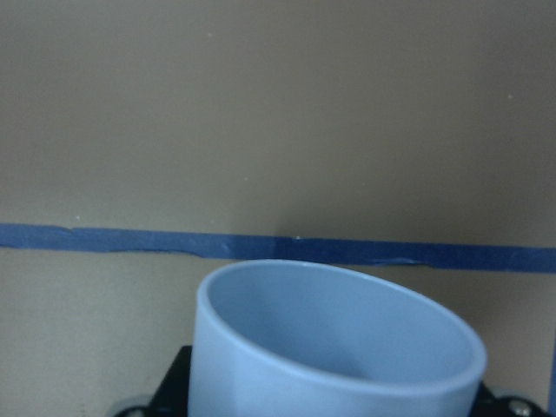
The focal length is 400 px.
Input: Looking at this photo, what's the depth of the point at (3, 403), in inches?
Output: 6.7 inches
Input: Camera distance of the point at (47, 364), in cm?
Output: 16.8 centimeters
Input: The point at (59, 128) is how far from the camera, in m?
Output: 0.158 meters
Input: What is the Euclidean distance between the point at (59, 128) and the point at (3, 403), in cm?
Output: 12.0 centimeters
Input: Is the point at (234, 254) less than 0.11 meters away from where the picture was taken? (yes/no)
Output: no
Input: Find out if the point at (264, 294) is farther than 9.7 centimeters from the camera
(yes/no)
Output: yes
